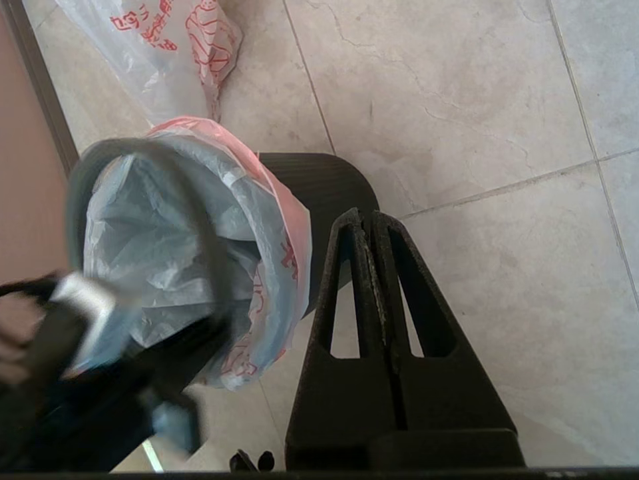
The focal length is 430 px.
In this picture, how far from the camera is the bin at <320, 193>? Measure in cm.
50.3 centimeters.
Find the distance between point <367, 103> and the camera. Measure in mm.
569 millimeters.
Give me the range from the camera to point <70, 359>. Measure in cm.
23.0 centimeters.
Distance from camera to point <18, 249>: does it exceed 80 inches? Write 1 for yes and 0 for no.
0
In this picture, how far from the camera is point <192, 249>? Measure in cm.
49.6 centimeters.
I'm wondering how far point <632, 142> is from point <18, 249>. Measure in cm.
100.0 centimeters.
